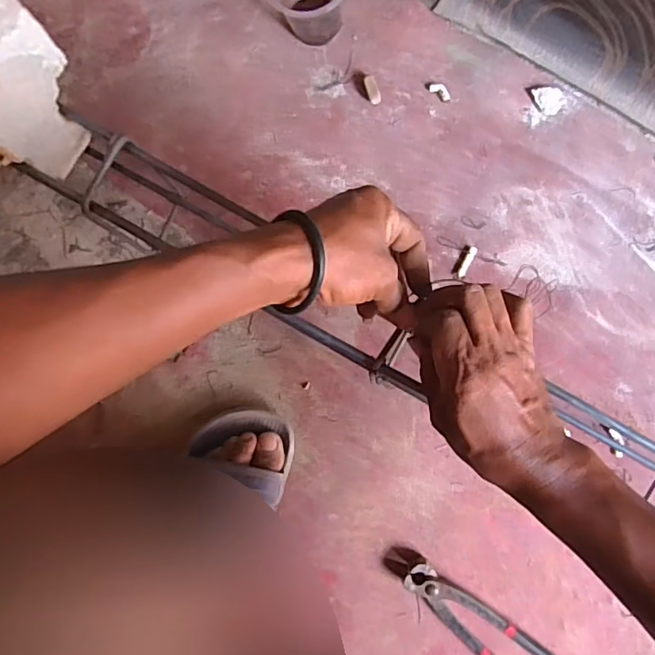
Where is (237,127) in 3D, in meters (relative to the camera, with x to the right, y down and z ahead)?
(-0.097, -0.224, 0.609)

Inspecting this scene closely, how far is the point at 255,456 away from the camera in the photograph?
53.8cm

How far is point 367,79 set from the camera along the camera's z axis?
0.579 metres

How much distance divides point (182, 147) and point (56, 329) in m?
0.423

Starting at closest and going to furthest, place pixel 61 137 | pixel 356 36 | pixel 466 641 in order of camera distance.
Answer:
pixel 61 137 < pixel 466 641 < pixel 356 36

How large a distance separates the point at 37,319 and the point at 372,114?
46.0cm

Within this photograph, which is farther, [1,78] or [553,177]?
[553,177]

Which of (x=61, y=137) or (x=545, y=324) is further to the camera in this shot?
(x=545, y=324)

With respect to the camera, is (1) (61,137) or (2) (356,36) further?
(2) (356,36)

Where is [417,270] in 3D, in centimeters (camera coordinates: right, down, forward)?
(6.4, -3.9, 36.3)

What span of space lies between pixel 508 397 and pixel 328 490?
0.955ft

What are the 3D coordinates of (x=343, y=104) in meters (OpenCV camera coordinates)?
(0.021, -0.249, 0.596)

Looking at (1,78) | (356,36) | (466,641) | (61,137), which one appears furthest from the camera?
(356,36)

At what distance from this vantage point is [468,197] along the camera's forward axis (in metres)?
0.574

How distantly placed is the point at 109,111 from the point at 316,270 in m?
0.439

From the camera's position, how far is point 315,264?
0.972 ft

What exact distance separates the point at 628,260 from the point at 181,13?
576mm

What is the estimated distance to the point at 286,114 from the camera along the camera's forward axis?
60.5 centimetres

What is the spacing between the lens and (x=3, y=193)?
2.067 feet

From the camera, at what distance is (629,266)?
553mm

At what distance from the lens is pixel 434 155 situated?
0.583 m

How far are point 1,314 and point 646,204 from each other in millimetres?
600

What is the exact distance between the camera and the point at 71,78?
2.027ft
